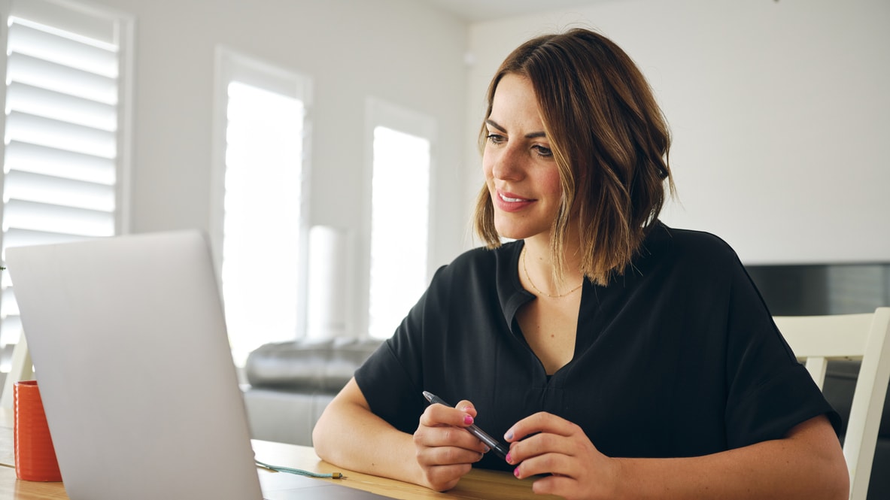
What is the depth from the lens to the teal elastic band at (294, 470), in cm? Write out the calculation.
Opposite edges: (255, 464), (343, 478)
True size across the line of sight: about 11.3 cm
Size in pixels = sqrt((343 - 255)^2 + (478 - 464)^2) = 89 px
Focal length: about 820 px
Distance from the camera = focal length * true size / size in pixels = 820 * 11.3 / 89 = 104.1 cm
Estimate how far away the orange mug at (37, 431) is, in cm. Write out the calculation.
Opposite edges: (16, 382), (41, 481)
True size across the line of sight: about 11.9 cm
Size in pixels = sqrt((41 - 16)^2 + (481 - 382)^2) = 102 px
Distance from the camera = focal length * true size / size in pixels = 820 * 11.9 / 102 = 95.7 cm
